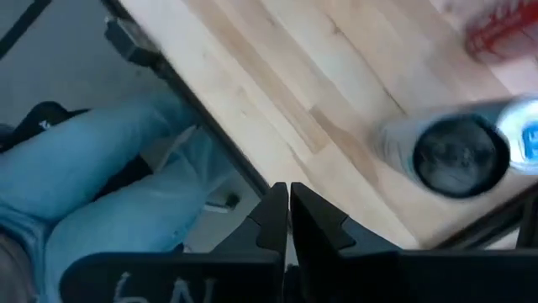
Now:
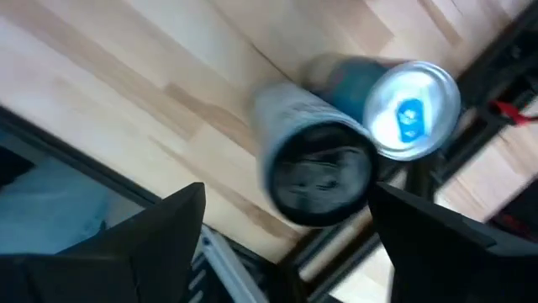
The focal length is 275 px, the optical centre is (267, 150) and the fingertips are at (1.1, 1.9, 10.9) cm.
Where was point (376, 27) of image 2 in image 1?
[499, 90]
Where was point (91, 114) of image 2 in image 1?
[251, 117]
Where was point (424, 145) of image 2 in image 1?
out of view
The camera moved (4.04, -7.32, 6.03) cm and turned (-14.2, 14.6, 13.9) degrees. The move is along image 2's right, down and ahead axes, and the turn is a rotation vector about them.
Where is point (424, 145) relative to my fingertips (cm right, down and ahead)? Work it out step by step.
Match in image 1: out of view, so can't triangulate
Depth ≈ 15.1 cm
Right of the camera = (x - centre x) × depth / focal length = (424 - 267) × 15.1 / 275 = 8.6 cm
Down from the camera = (y - centre y) × depth / focal length = (145 - 150) × 15.1 / 275 = -0.3 cm
From the fingertips = (right, down, depth) - fingertips = (8.6, -0.3, 15.1) - (1.1, 1.9, 10.9) = (7.5, -2.2, 4.2) cm
Between the fingers? no
